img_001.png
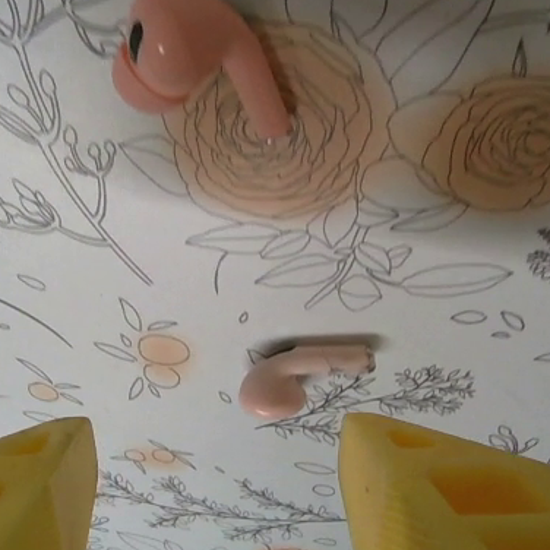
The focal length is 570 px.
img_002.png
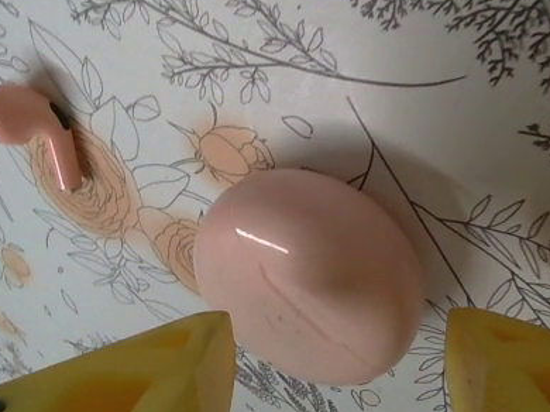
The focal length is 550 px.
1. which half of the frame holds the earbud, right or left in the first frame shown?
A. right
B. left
B
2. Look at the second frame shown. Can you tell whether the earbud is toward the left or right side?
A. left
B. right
A
